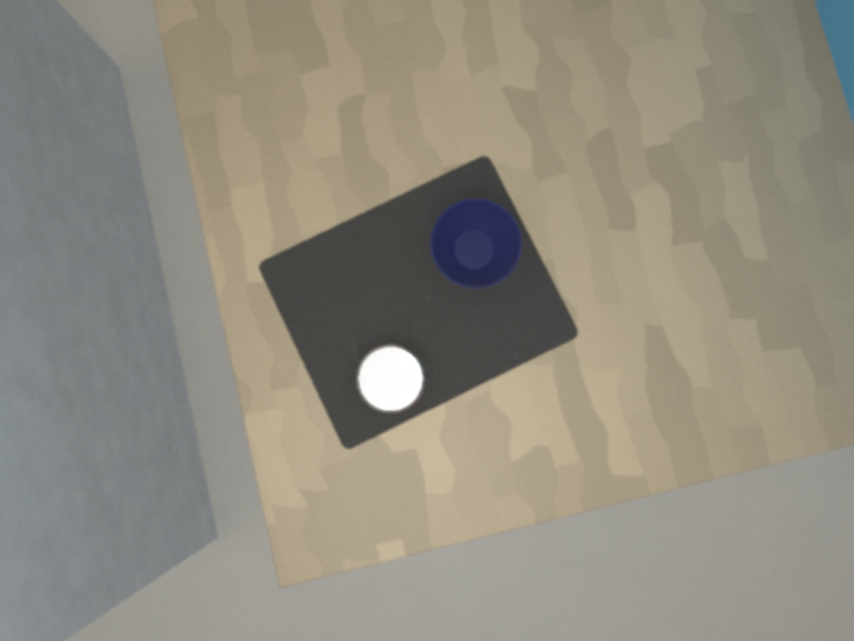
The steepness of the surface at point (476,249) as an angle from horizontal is 0 deg.
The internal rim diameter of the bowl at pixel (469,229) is 11.2 cm.
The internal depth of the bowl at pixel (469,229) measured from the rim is 4.0 cm.
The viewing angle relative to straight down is 6 deg.
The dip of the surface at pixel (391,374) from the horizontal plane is 0 deg.
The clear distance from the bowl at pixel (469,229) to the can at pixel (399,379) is 10.2 cm.
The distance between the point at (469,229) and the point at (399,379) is 22.1 cm.
